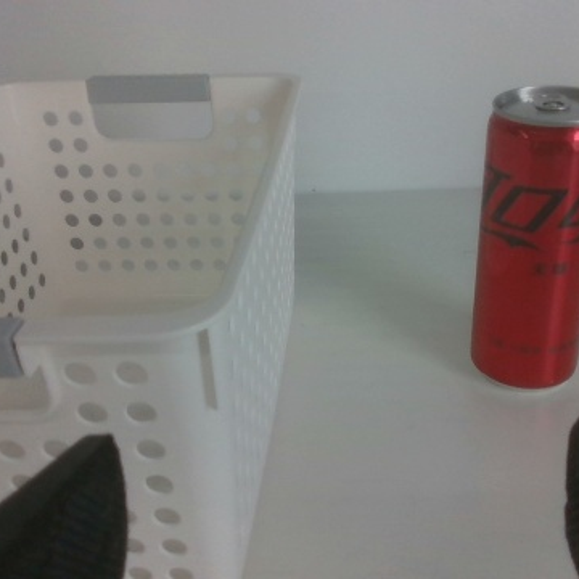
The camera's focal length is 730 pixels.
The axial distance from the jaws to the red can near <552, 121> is 200 millimetres.
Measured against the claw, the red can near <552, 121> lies right.
